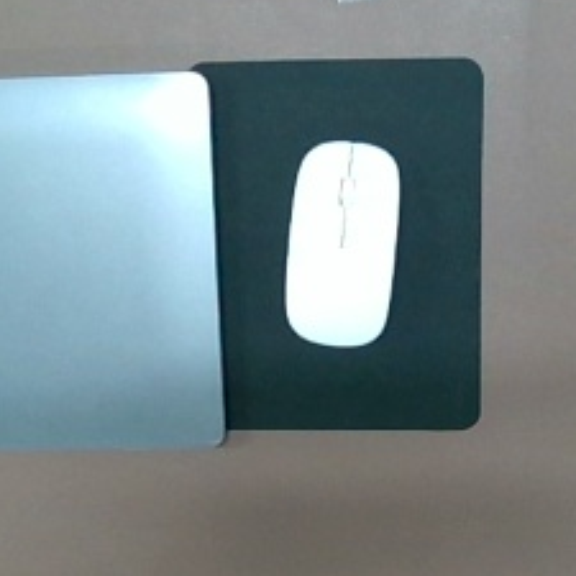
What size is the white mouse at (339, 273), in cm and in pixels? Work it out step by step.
True span ≈ 11.3 cm
Opposite edges: (334, 347), (350, 142)
Span in pixels = √((350 - 334)² + (347 - 142)²) = 206 px
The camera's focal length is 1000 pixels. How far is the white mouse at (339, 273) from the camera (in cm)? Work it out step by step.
Depth = focal length × true span / span in pixels = 1000 × 11.3 / 206 = 54.9 cm
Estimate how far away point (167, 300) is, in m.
0.552
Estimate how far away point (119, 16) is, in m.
0.543
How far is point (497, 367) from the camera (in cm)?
56.1
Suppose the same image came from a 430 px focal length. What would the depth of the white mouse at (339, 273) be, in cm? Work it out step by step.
Depth = focal length × true span / span in pixels = 430 × 11.3 / 206 = 23.6 cm
